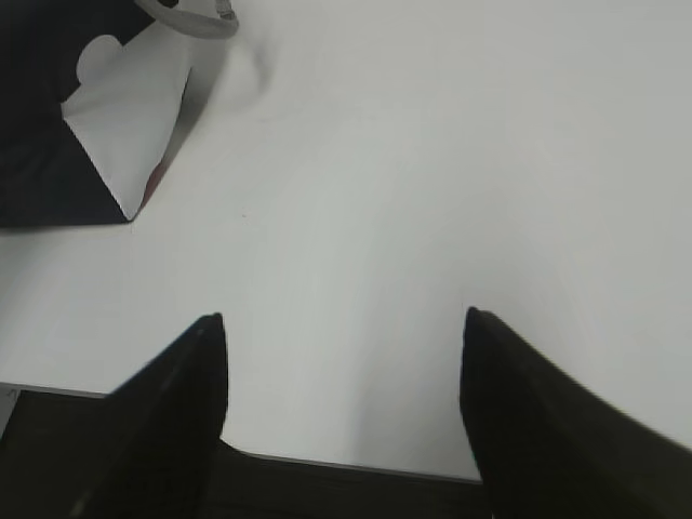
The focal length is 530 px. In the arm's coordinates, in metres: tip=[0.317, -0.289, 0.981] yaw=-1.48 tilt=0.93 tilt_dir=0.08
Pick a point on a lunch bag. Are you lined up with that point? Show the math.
Lunch bag: at (65, 130)
Where the gripper would land if lowered straight down: (334, 463)
Offset right in the image ≈ -0.179 m
Offset up in the image ≈ 0.206 m
Image right, in the arm's axes = (cos(yaw), sin(yaw)) = (cos(-1.48), sin(-1.48)) = (0.091, -0.996)
Image up, in the arm's axes = (-sin(yaw), cos(yaw)) = (0.996, 0.091)
Move = offset right * image right + offset up * image up = -0.179 * (0.091, -0.996) + 0.206 * (0.996, 0.091) = (0.189, 0.197) m
Target = tip + move = (0.317, -0.289) + (0.189, 0.197) = (0.506, -0.092) m
Distance to move = sqrt(0.189^2 + 0.197^2) = 0.273 m
Lined up (within 0.02 m)? 0.273 >= 0.02, so no
